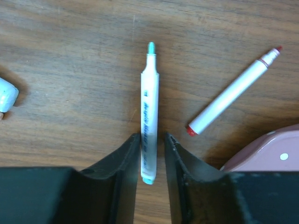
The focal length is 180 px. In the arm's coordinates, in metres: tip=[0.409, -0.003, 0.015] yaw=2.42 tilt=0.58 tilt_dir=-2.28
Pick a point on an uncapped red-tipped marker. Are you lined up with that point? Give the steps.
Uncapped red-tipped marker: pixel (231, 92)
Where the gripper would land: (151, 137)
Error right in the picture ~ 0.060 m
Error up in the picture ~ 0.037 m
Picture right, in the arm's axes = (cos(yaw), sin(yaw)) = (cos(2.42), sin(2.42)) = (-0.751, 0.661)
Picture up, in the arm's axes = (-sin(yaw), cos(yaw)) = (-0.661, -0.751)
Move = error right * picture right + error up * picture up = 0.060 * (-0.751, 0.661) + 0.037 * (-0.661, -0.751) = (-0.070, 0.012) m
Goal = tip + move = (0.409, -0.003) + (-0.070, 0.012) = (0.339, 0.009) m
Length of the move = sqrt((-0.070)**2 + 0.012**2) = 0.071 m
Lined up (within 0.02 m)? 0.071 >= 0.02, so no
